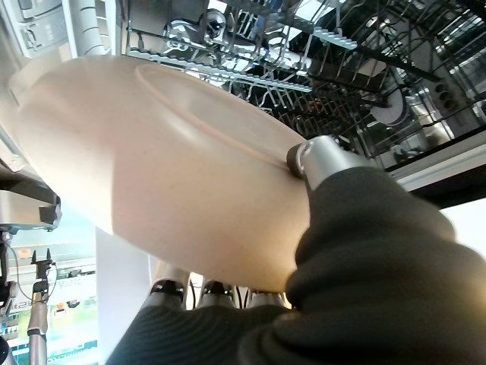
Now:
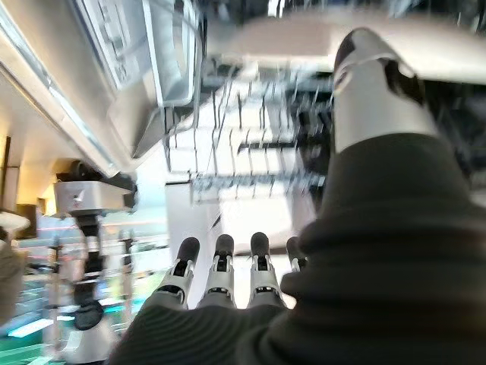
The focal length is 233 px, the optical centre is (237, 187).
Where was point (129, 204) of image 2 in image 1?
[47, 219]
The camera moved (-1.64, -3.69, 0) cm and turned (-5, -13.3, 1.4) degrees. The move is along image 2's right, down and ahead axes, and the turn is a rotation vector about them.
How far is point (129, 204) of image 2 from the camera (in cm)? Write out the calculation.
In image 1: (47, 219)
Lens distortion: small
With the camera's turn undone = (47, 219) rotated by (5, 13.3, -1.4) degrees = (125, 199)
Disparity in y = 199 - 204 = -5 px, too small to triangulate
Depth ~ 151.8 cm
